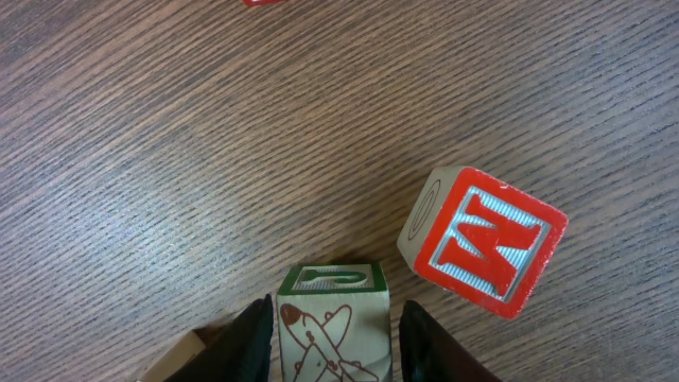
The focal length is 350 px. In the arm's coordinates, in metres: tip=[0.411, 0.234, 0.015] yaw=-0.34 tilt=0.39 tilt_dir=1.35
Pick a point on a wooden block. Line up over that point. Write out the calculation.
Wooden block: at (333, 296)
Going straight down, the gripper lands at: (335, 316)
Gap right in the image ≈ 0.000 m
Gap up in the image ≈ 0.008 m
Image right, in the arm's axes = (cos(yaw), sin(yaw)) = (cos(-0.34), sin(-0.34)) = (0.943, -0.333)
Image up, in the arm's axes = (-sin(yaw), cos(yaw)) = (0.333, 0.943)
Move = gap right × image right + gap up × image up = 0.000 × (0.943, -0.333) + 0.008 × (0.333, 0.943) = (0.003, 0.008) m
Goal = tip + move = (0.411, 0.234) + (0.003, 0.008) = (0.414, 0.242) m
Distance to move = √(0.003² + 0.008²) = 0.009 m
Lined up to begin with (within 0.02 m)? 0.009 < 0.02, so yes
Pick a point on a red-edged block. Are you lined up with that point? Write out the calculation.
Red-edged block: at (482, 232)
Going straight down, the gripper lands at: (335, 316)
Gap right in the image ≈ 0.037 m
Gap up in the image ≈ 0.025 m
Image right, in the arm's axes = (cos(yaw), sin(yaw)) = (cos(-0.34), sin(-0.34)) = (0.943, -0.333)
Image up, in the arm's axes = (-sin(yaw), cos(yaw)) = (0.333, 0.943)
Move = gap right × image right + gap up × image up = 0.037 × (0.943, -0.333) + 0.025 × (0.333, 0.943) = (0.043, 0.011) m
Goal = tip + move = (0.411, 0.234) + (0.043, 0.011) = (0.454, 0.245) m
Distance to move = √(0.043² + 0.011²) = 0.044 m
Lined up (within 0.02 m)? 0.044 ≥ 0.02, so no
